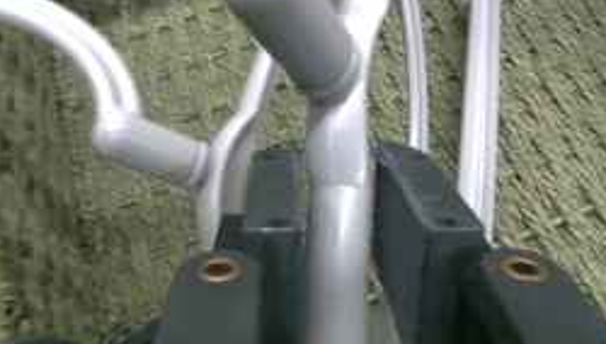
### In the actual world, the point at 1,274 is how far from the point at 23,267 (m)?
~0.013 m

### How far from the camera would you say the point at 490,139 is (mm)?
Around 203 mm.

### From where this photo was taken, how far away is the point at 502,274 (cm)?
Estimated at 7.1 cm.

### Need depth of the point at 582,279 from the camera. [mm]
It's about 184 mm away.

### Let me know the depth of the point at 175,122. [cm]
Around 23.0 cm.

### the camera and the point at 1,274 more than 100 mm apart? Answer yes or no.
Yes.

